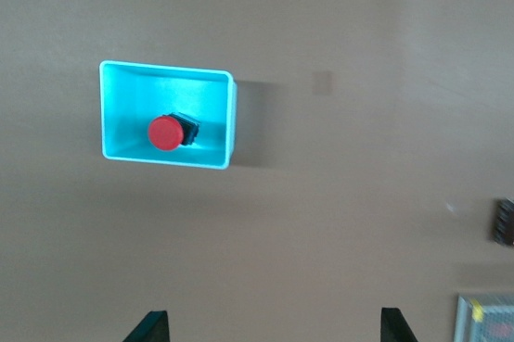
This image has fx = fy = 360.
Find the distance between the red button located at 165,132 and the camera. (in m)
0.395 meters

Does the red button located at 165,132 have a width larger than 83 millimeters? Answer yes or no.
no

